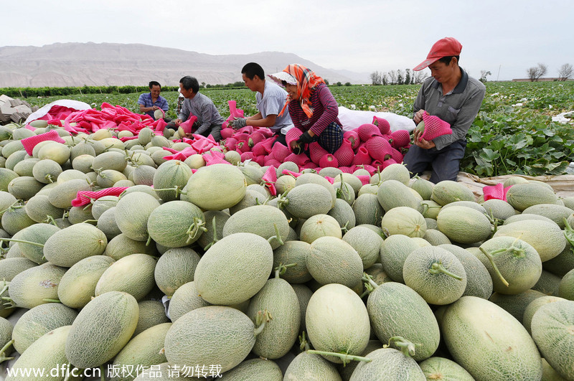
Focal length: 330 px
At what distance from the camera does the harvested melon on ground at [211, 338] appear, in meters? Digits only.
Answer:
0.754
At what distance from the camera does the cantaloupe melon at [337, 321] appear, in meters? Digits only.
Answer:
0.784
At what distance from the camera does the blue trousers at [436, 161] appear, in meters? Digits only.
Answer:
2.389
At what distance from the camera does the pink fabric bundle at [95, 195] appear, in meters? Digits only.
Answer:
1.310
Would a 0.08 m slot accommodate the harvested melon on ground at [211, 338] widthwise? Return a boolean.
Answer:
False
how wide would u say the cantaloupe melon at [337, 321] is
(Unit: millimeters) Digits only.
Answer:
177
